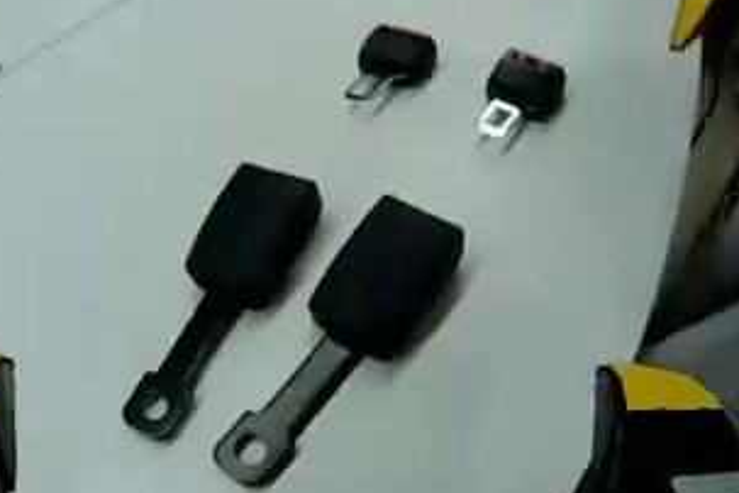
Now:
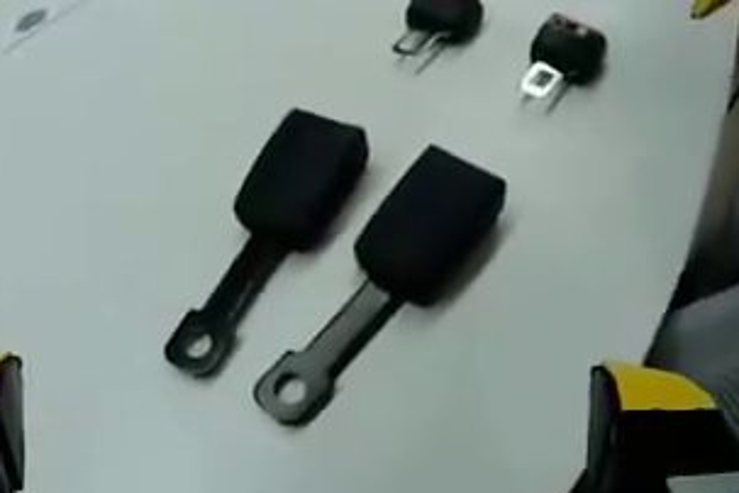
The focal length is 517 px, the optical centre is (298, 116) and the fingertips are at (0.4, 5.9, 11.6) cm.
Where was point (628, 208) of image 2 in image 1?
[592, 247]
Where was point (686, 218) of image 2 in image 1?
[655, 254]
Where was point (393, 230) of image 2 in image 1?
[349, 284]
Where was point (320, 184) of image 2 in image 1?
[272, 240]
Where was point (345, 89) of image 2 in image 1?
[296, 136]
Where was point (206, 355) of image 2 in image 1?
[163, 417]
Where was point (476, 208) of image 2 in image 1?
[434, 258]
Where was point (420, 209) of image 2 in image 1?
[376, 261]
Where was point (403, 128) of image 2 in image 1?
[357, 176]
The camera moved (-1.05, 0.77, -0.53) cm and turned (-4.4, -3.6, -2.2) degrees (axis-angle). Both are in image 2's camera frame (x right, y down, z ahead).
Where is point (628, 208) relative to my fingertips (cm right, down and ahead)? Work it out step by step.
Same point in image 1: (592, 247)
Lens distortion: too large to triangulate
Depth ≈ 25.2 cm
Right of the camera ≈ 19.0 cm
Down from the camera ≈ 5.3 cm
From the fingertips = (right, down, depth) - fingertips = (19.0, 5.3, 25.2) - (0.4, 5.9, 11.6) = (18.6, -0.6, 13.6) cm
Between the fingers? no
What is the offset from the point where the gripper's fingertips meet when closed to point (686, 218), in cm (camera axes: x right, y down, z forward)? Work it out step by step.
Same point in image 1: (655, 254)
Lens distortion: too large to triangulate
Depth ≈ 23.7 cm
Right of the camera ≈ 22.7 cm
Down from the camera ≈ 6.0 cm
From the fingertips = (right, down, depth) - fingertips = (22.7, 6.0, 23.7) - (0.4, 5.9, 11.6) = (22.3, 0.1, 12.1) cm
Between the fingers? no
